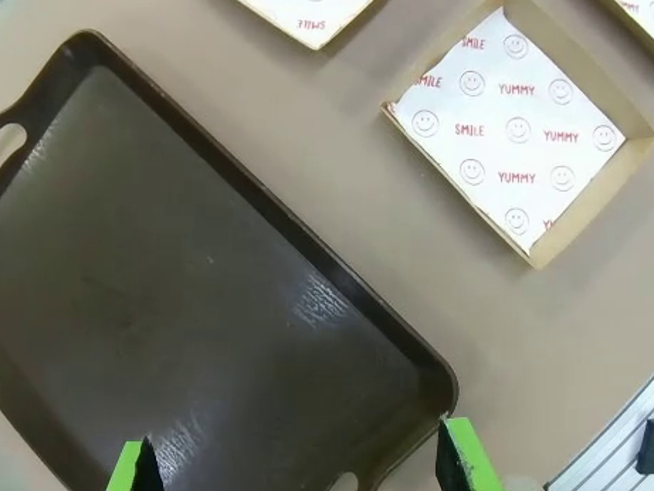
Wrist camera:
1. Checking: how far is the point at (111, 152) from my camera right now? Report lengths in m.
0.361 m
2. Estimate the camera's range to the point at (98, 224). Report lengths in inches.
14.3 in
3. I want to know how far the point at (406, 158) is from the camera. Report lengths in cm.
34.0 cm
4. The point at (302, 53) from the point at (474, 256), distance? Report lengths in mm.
184 mm
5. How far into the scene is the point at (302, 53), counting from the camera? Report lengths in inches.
13.7 in
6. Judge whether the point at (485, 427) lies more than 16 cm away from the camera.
yes
